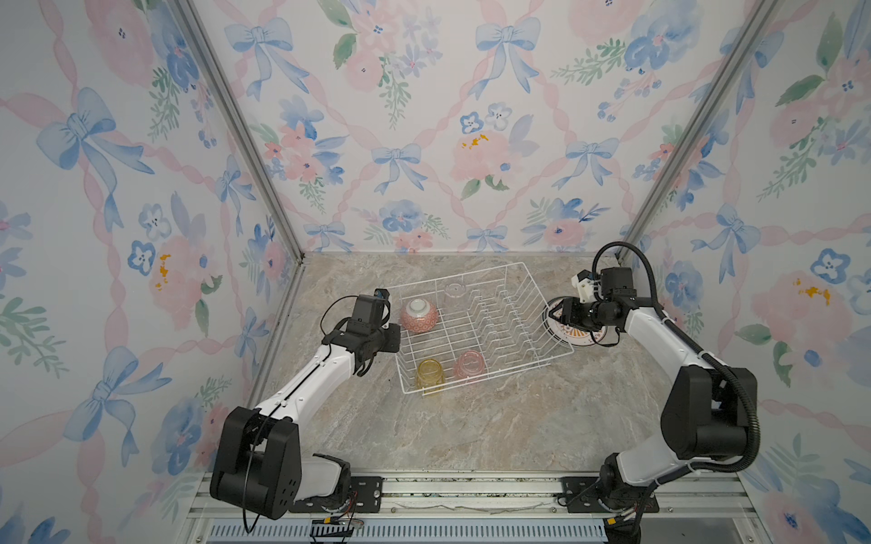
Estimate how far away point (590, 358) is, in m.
0.974
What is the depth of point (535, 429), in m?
0.850
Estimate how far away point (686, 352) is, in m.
0.510
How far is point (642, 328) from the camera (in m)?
0.604
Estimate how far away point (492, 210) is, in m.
1.130
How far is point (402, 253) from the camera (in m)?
1.256
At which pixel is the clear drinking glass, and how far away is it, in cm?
(459, 296), 97.4 cm
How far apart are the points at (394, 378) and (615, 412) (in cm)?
58.7
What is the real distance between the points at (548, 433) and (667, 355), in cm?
41.0
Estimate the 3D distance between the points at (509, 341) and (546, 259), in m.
0.389
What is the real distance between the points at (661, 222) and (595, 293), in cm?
46.3
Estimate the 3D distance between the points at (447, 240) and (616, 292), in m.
0.641
